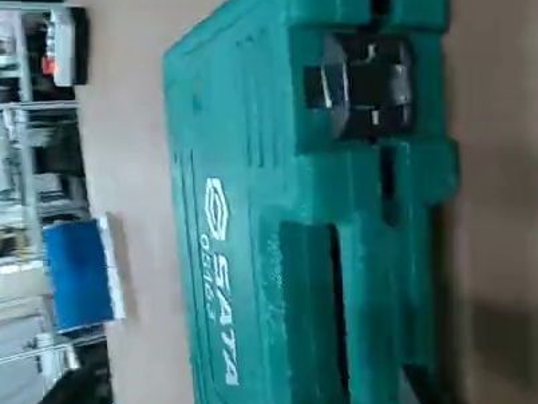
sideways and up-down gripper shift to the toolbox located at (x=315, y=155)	Right by 23 millimeters, up by 60 millimeters
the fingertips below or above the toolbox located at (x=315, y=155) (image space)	Below
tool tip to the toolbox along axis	78 millimeters
